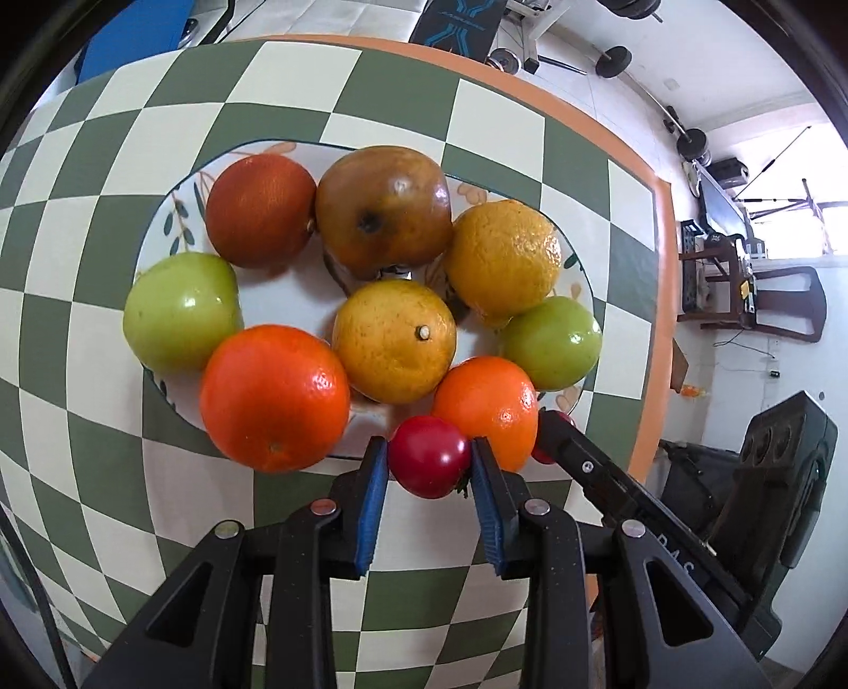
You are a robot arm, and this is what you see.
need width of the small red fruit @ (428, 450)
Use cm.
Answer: 2.9 centimeters.
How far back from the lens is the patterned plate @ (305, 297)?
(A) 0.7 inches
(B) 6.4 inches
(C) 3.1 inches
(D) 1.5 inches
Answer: (B) 6.4 inches
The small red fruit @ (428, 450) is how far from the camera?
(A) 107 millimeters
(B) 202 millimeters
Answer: (A) 107 millimeters
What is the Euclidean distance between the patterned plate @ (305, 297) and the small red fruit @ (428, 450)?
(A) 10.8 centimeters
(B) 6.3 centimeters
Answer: (A) 10.8 centimeters
